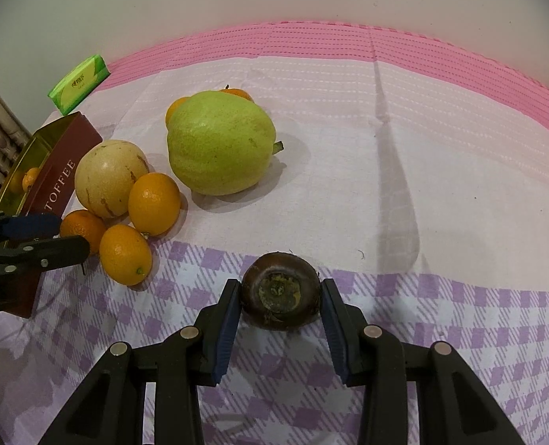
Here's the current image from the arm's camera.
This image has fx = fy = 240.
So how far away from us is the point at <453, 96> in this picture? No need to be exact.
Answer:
~18 centimetres
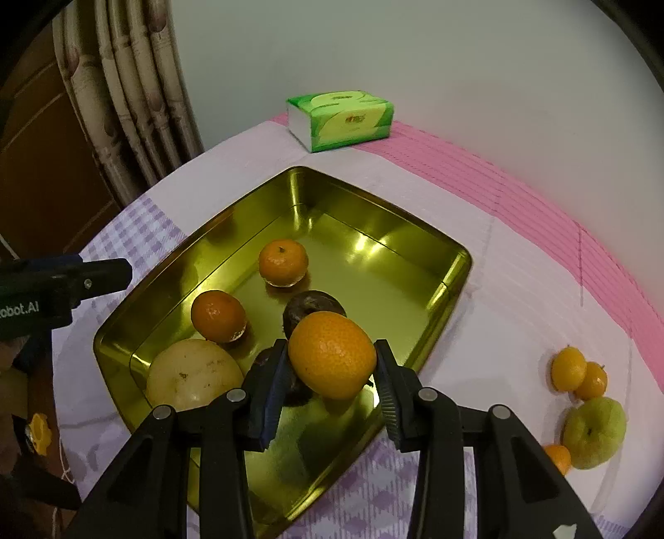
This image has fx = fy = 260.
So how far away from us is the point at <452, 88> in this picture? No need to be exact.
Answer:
~27 centimetres
